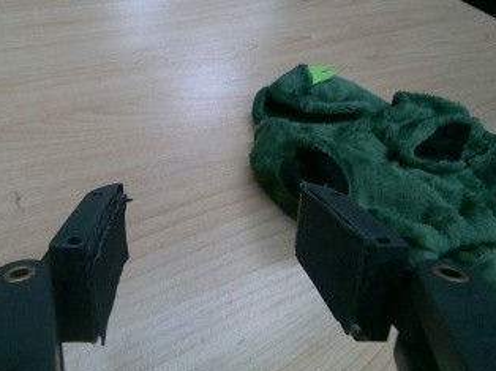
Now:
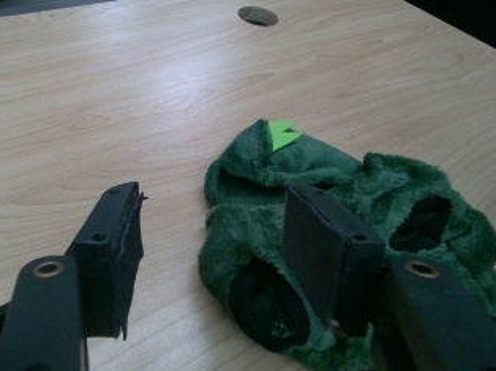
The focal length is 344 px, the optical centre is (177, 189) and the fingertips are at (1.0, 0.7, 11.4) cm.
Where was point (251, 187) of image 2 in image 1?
[293, 114]
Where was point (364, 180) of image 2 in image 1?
[392, 109]
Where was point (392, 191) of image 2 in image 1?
[418, 121]
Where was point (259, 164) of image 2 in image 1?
[301, 94]
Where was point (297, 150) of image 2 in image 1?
[334, 85]
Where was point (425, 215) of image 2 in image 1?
[446, 140]
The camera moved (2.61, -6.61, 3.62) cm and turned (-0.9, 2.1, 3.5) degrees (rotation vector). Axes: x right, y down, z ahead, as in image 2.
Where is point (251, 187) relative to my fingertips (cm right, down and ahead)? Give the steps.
Match in image 1: (293, 114)
Lens distortion: small
Corrected for the turn = (293, 114) rotated by (0.9, -2.1, -3.5) degrees = (275, 103)
Disparity in y = 103 - 187 = -84 px
Pixels from centre = 103 - 189 = -86 px
Depth = (focal length * move down - pixels from centre * move ahead) / disparity = (344 * (-6.61) - (-86) * 3.62) / (-84) = (-2273.84 - (-311.32)) / (-84) = -1962.52 / (-84) = 23.4 cm
Right of the camera = (x - centre x) * depth / focal length = (251 - 177) * 23.4 / 344 = 5.0 cm
Down from the camera = (y - centre y) * depth / focal length = (187 - 189) * 23.4 / 344 = -0.1 cm
From the fingertips = (right, down, depth) - fingertips = (5.0, -0.1, 23.4) - (1.0, 0.7, 11.4) = (4.0, -0.8, 12.0) cm
Would the fingertips close on that exact spot? no
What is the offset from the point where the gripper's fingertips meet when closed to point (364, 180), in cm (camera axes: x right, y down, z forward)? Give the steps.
Match in image 1: (392, 109)
Lens distortion: small
Corrected for the turn = (392, 109) rotated by (0.9, -2.1, -3.5) degrees = (370, 93)
Disparity in y = 93 - 180 = -87 px
Pixels from centre = 93 - 189 = -96 px
Depth = (focal length * move down - pixels from centre * move ahead) / disparity = (344 * (-6.61) - (-96) * 3.62) / (-87) = (-2273.84 - (-347.52)) / (-87) = -1926.32 / (-87) = 22.1 cm
Right of the camera = (x - centre x) * depth / focal length = (364 - 177) * 22.1 / 344 = 12.0 cm
Down from the camera = (y - centre y) * depth / focal length = (180 - 189) * 22.1 / 344 = -0.6 cm
From the fingertips = (right, down, depth) - fingertips = (12.0, -0.6, 22.1) - (1.0, 0.7, 11.4) = (11.0, -1.3, 10.7) cm
Would the fingertips close on that exact spot? no
